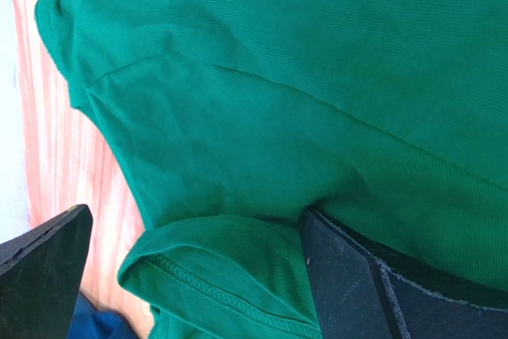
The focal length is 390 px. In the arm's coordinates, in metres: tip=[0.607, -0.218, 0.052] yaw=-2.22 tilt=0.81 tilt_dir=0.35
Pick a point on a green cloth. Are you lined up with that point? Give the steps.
Green cloth: pixel (339, 81)
Spot straight below the gripper: (228, 198)
Offset right in the image ≈ 0.037 m
Offset up in the image ≈ 0.056 m
Image right, in the arm's axes = (cos(yaw), sin(yaw)) = (cos(-2.22), sin(-2.22)) = (-0.605, -0.797)
Image up, in the arm's axes = (-sin(yaw), cos(yaw)) = (0.797, -0.605)
Move = offset right × image right + offset up × image up = 0.037 × (-0.605, -0.797) + 0.056 × (0.797, -0.605) = (0.022, -0.063) m
Target = tip + move = (0.607, -0.218) + (0.022, -0.063) = (0.629, -0.281) m
Distance to move = √(0.022² + (-0.063)²) = 0.067 m
Lined up (within 0.02 m)? 0.067 ≥ 0.02, so no
